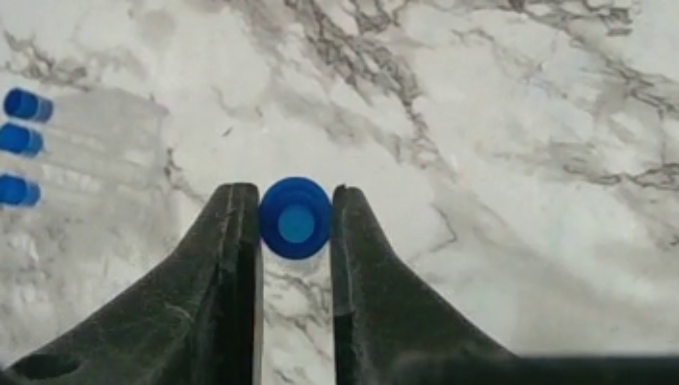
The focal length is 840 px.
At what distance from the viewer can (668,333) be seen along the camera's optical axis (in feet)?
0.955

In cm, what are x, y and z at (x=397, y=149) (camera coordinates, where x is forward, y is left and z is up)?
(35.4, -2.4, 1.9)

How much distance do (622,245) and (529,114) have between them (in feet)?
0.199

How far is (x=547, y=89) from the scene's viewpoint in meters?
0.325

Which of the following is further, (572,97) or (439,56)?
(439,56)

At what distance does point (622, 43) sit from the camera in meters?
0.313

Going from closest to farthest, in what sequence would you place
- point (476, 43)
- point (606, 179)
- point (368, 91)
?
point (606, 179) < point (476, 43) < point (368, 91)

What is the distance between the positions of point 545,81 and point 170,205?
0.191 meters

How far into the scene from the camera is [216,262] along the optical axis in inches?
4.18

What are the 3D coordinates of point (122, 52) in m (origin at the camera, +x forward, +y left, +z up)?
(0.447, 0.118, 0.076)

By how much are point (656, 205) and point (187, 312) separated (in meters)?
0.245

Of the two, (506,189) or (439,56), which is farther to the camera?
(439,56)

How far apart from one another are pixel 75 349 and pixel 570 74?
27.3 cm

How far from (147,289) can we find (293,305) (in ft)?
0.890

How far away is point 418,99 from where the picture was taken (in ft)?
1.156

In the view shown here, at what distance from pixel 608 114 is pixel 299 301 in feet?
0.492

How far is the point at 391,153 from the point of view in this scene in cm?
35.5

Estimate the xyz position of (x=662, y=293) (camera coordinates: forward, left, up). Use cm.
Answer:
(29.4, -11.1, -3.4)

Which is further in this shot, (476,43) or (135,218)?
(135,218)

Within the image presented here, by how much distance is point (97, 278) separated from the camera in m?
0.424

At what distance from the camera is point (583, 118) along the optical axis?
0.316m

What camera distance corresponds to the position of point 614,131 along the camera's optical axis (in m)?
0.310

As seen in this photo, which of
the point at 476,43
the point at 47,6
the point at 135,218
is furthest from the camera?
the point at 47,6
